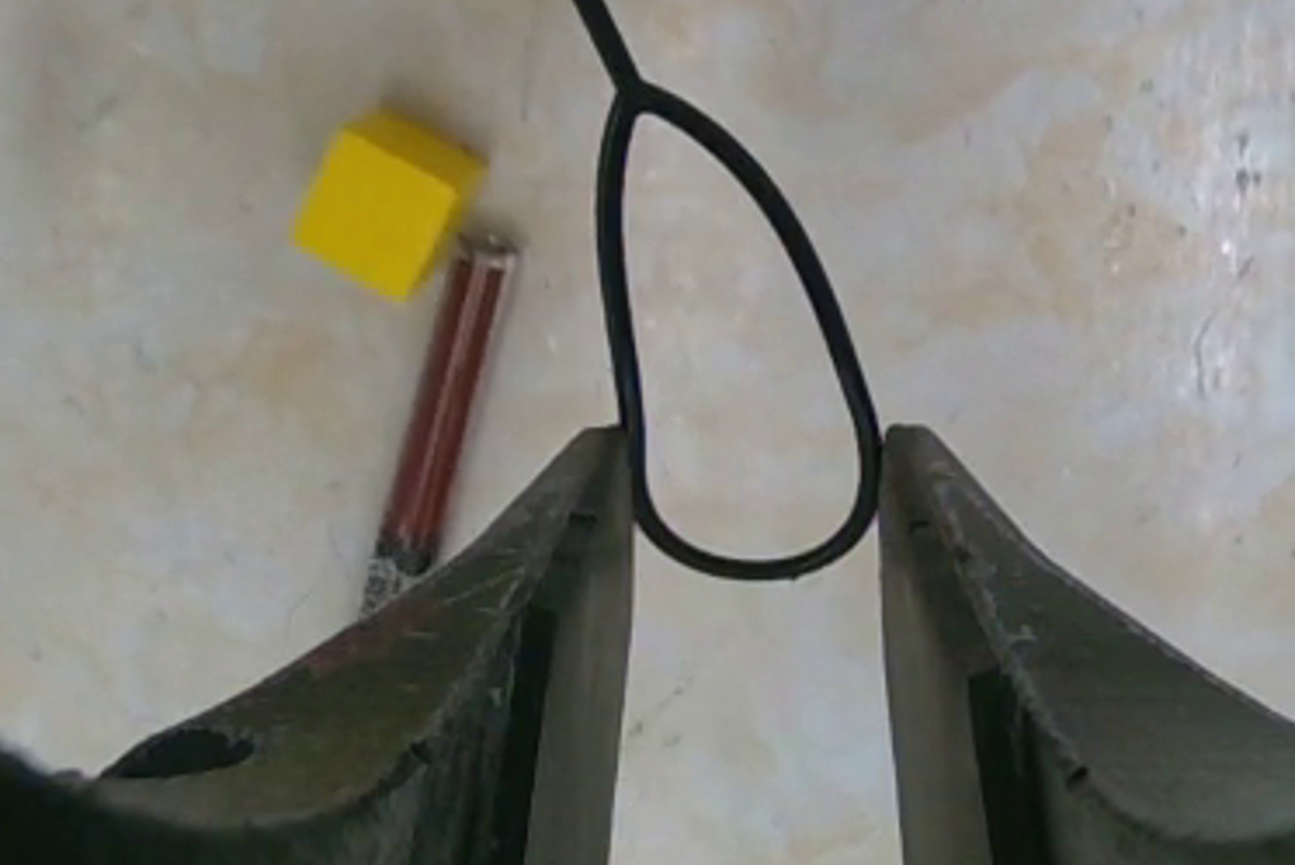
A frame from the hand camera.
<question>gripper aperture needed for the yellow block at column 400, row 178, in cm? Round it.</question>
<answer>3 centimeters.</answer>
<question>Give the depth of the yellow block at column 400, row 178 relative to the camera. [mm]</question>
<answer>276 millimeters.</answer>
